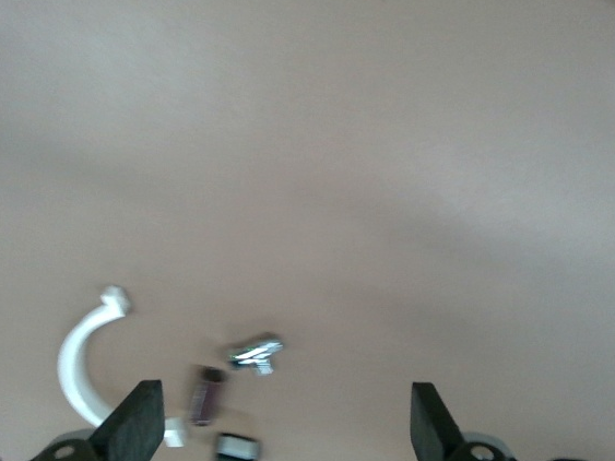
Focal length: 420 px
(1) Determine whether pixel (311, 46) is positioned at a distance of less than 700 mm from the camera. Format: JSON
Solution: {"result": true}
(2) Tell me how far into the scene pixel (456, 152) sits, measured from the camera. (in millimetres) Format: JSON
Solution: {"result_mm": 449}
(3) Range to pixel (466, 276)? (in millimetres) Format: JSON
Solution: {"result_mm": 480}
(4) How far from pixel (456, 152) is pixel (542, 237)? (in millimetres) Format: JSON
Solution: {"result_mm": 145}
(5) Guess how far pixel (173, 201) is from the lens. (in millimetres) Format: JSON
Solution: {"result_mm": 444}
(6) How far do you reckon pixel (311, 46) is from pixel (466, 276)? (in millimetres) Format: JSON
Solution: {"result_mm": 300}
